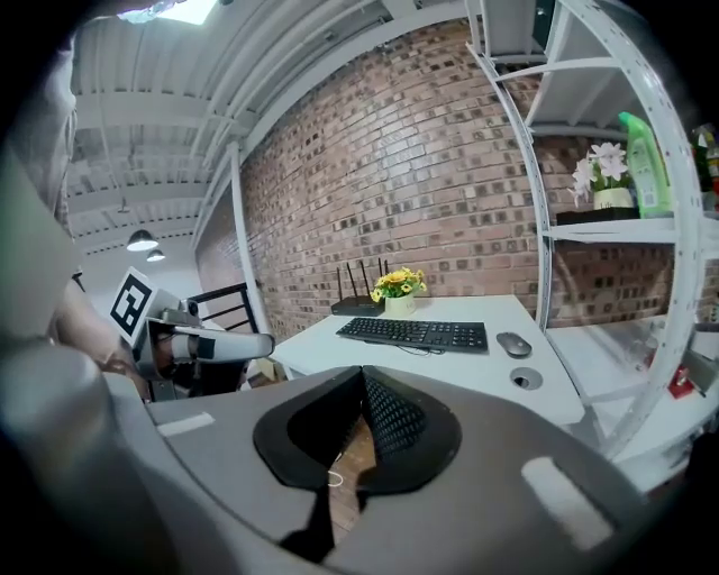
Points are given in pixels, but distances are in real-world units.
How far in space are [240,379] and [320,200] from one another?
1.075 metres

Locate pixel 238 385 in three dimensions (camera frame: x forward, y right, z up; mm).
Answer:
(156, -146, -123)

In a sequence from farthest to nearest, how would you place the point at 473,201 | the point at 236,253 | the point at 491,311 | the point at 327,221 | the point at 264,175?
the point at 236,253 > the point at 264,175 > the point at 327,221 > the point at 473,201 > the point at 491,311

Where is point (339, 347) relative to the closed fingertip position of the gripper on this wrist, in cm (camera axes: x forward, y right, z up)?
(38.7, -5.8, -14.7)

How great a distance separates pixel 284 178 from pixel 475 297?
1509mm

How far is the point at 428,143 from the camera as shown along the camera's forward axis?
61.2 centimetres

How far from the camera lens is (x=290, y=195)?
3.805 feet

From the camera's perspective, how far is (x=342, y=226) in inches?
38.15

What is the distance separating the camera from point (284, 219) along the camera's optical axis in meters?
1.247

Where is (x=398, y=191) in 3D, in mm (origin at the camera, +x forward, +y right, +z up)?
(750, 178, 439)

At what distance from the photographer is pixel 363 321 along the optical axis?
58.6 cm

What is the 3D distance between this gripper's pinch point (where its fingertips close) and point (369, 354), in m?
0.355

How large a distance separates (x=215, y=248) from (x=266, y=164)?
2277 millimetres

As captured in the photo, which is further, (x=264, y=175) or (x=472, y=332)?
(x=264, y=175)

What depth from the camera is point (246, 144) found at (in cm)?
135.9

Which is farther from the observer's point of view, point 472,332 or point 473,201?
point 473,201

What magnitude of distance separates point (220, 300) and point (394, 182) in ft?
6.435

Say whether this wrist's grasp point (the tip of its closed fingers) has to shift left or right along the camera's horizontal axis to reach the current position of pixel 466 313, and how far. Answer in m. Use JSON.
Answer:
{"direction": "right", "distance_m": 0.377}

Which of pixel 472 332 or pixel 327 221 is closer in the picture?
pixel 472 332

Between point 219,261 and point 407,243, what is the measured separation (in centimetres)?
319.3

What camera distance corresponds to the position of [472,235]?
24.60 inches

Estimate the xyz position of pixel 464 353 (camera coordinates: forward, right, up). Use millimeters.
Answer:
(345, 243, -167)

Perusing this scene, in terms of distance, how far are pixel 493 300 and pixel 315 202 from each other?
113.4 centimetres

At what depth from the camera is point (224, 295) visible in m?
1.407

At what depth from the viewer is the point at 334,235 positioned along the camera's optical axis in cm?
101.5

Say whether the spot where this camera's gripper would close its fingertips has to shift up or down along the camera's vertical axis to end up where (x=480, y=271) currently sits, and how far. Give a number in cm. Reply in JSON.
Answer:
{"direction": "up", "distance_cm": 10.0}

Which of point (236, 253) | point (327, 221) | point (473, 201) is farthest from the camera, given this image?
point (236, 253)
